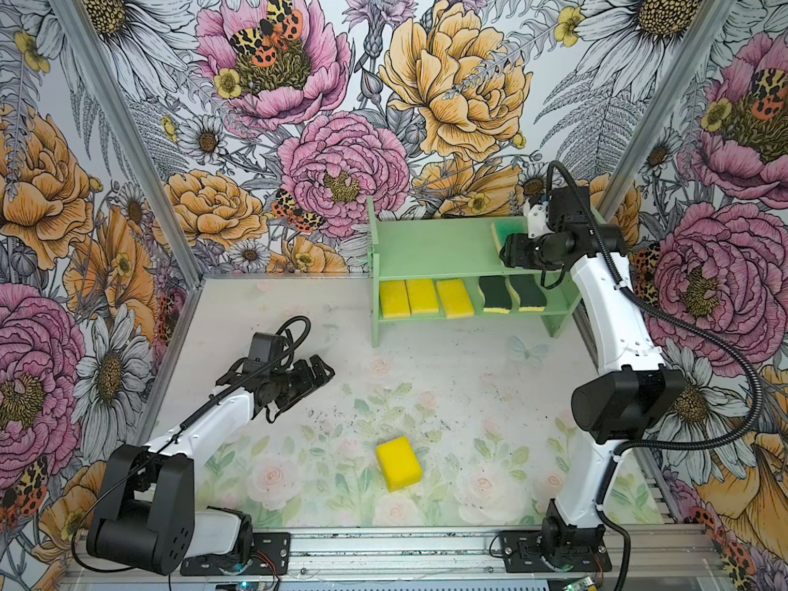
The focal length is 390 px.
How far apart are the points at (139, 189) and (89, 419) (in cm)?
56.4
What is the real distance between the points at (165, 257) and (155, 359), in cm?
29.0
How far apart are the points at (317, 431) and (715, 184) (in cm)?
96.5
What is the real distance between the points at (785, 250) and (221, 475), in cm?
111.5
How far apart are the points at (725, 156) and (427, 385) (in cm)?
75.9
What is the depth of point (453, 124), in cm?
93.5
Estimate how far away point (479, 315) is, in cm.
98.2
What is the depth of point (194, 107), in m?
0.90
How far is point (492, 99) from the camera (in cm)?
89.3
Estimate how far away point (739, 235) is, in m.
0.71
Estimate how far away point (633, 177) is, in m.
1.00
